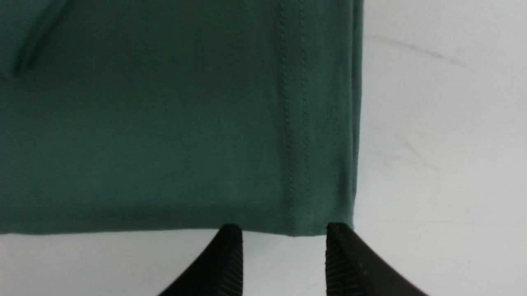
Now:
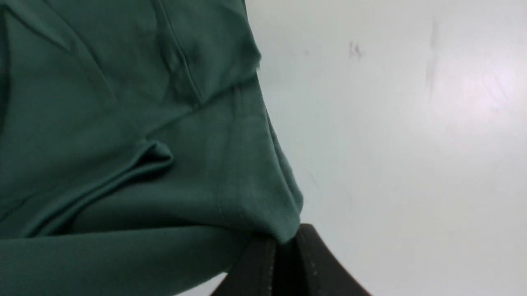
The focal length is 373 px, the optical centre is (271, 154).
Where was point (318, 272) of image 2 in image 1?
on the gripper
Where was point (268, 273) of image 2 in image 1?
on the gripper
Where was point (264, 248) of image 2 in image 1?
on the gripper
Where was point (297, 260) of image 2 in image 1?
on the gripper
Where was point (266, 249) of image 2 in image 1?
on the gripper
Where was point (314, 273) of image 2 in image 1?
on the gripper
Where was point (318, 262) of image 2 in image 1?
on the gripper
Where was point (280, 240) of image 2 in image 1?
on the gripper
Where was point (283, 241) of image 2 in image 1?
on the gripper
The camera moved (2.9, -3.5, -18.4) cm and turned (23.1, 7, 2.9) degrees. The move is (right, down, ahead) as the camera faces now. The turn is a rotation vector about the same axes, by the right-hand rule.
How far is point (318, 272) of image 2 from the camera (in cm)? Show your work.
Match in image 1: it moves with the camera, so can't triangulate
Estimated depth ≈ 8.5 cm
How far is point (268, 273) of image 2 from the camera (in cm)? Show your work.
Match in image 1: it moves with the camera, so can't triangulate
Estimated depth ≈ 8.5 cm
